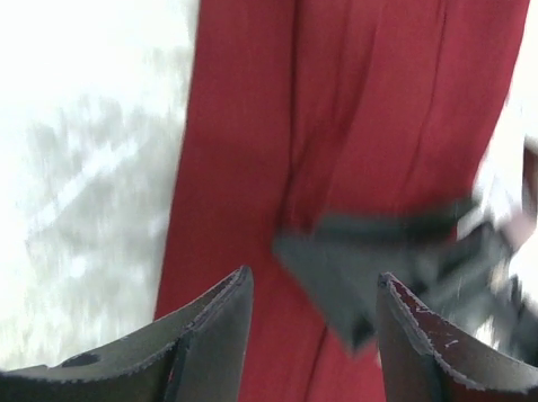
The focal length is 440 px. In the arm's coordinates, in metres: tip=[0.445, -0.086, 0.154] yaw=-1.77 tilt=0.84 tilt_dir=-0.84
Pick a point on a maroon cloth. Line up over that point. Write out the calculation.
Maroon cloth: at (351, 74)
Going straight down, the gripper lands at: (194, 212)
Gap right in the picture ≈ 0.106 m
Gap up in the picture ≈ 0.083 m
Picture right, in the arm's axes = (cos(yaw), sin(yaw)) = (cos(-1.77), sin(-1.77)) = (-0.198, -0.980)
Picture up, in the arm's axes = (-sin(yaw), cos(yaw)) = (0.980, -0.198)
Move = gap right × picture right + gap up × picture up = 0.106 × (-0.198, -0.980) + 0.083 × (0.980, -0.198) = (0.060, -0.120) m
New position = tip + move = (0.445, -0.086) + (0.060, -0.120) = (0.505, -0.206) m
Length of the move = √(0.060² + (-0.120)²) = 0.134 m
Lined up already (within 0.02 m)? 0.134 ≥ 0.02, so no
